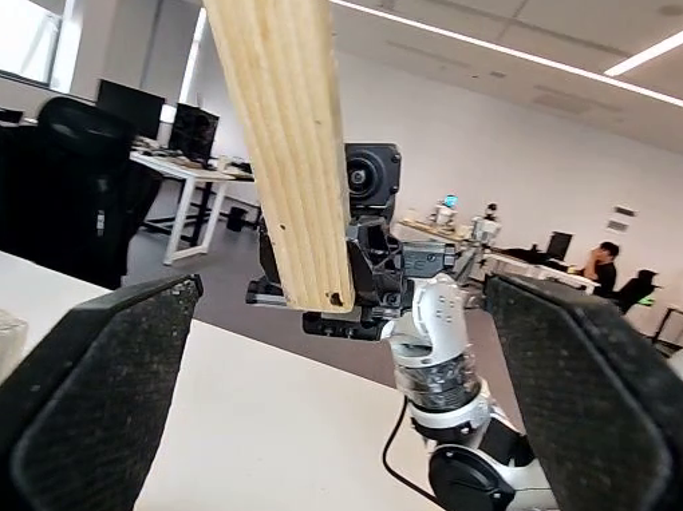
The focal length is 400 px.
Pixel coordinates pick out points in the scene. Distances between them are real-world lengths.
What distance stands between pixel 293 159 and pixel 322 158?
0.010 m

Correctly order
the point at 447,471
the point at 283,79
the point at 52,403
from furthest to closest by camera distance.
the point at 447,471, the point at 283,79, the point at 52,403

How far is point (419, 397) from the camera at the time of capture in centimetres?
35.5

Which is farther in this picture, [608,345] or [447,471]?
[447,471]

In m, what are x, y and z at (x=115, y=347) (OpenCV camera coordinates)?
(-0.037, 0.015, 0.065)

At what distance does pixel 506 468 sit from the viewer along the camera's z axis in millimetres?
348

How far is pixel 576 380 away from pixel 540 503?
0.359 m

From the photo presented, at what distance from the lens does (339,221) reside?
0.523ft

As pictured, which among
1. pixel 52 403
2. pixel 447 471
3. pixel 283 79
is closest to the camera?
pixel 52 403

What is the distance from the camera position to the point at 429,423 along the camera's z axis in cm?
35.7

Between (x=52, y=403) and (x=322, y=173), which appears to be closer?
(x=52, y=403)

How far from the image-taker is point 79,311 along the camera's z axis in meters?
0.067

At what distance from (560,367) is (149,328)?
73mm

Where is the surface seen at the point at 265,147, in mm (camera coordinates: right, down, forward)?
(-27, -38, 143)

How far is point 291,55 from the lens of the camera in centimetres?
12.9

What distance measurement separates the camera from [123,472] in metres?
0.067

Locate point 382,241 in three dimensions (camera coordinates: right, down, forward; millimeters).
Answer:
(23, -8, 227)

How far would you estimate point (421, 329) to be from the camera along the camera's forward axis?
32.7 cm

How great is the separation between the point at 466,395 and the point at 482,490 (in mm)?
78

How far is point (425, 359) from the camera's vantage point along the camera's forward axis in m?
0.337

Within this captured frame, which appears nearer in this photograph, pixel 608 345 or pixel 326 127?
pixel 608 345
